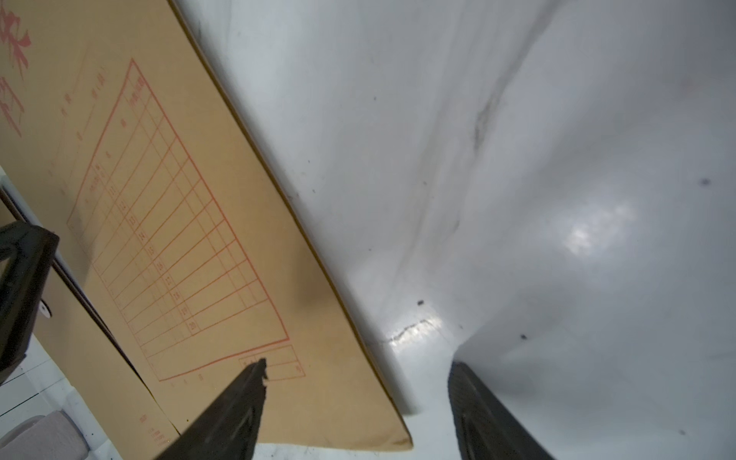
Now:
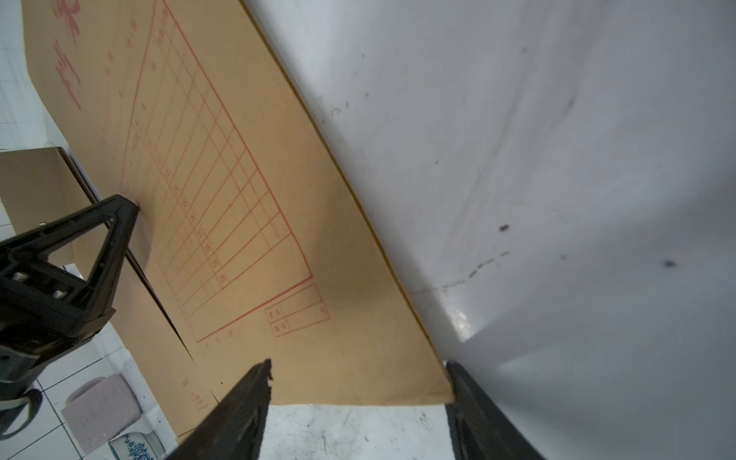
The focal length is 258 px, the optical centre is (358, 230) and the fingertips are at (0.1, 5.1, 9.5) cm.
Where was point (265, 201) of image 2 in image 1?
[243, 268]
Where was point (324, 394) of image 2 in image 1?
[298, 437]
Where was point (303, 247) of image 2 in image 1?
[280, 312]
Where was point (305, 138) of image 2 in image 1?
[284, 226]
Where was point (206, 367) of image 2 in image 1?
[169, 405]
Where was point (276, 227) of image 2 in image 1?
[253, 290]
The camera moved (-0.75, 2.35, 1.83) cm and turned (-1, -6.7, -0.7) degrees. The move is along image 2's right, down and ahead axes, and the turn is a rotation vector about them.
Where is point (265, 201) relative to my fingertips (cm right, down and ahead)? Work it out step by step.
Same point in image 1: (243, 268)
Lens distortion: small, but non-square pixels can throw off triangulation
Depth ≈ 11.6 cm
Right of the camera = (x − centre x) × depth / focal length = (265 − 358) × 11.6 / 258 = -4.2 cm
Down from the camera = (y − centre y) × depth / focal length = (201 − 230) × 11.6 / 258 = -1.3 cm
Offset = (right, down, depth) − fingertips = (-4.2, -1.3, 11.6) − (0.1, 5.1, 9.5) = (-4.3, -6.4, 2.1) cm
Between the fingers? no
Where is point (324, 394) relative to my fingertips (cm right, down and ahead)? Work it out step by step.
Same point in image 1: (298, 437)
Lens distortion: small, but non-square pixels can throw off triangulation
Depth ≈ 13.7 cm
Right of the camera ≈ -1.8 cm
Down from the camera ≈ 8.2 cm
Offset = (right, down, depth) − fingertips = (-1.8, 8.2, 13.7) − (0.1, 5.1, 9.5) = (-1.9, 3.1, 4.2) cm
Between the fingers? no
